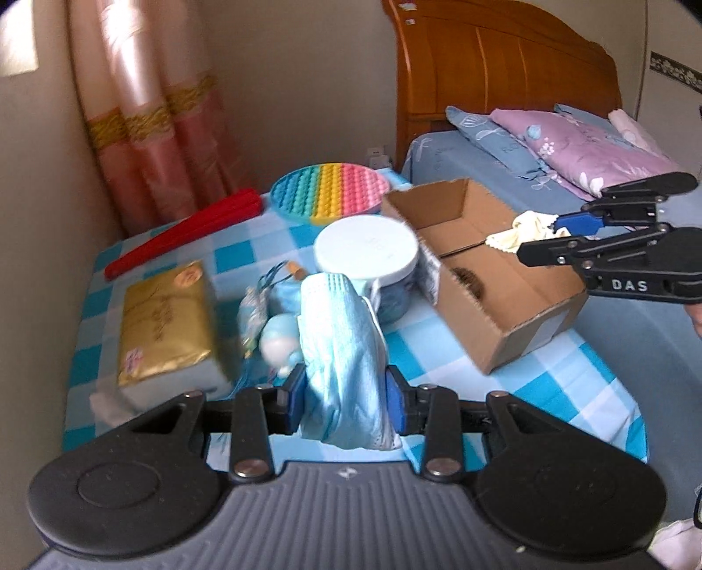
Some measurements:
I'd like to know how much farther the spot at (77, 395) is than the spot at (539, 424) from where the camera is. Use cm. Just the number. 19.0
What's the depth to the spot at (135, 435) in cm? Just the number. 6.0
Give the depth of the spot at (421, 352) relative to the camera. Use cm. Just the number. 30.1
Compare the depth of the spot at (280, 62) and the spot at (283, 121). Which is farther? spot at (283, 121)
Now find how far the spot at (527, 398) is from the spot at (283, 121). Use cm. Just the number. 116.7
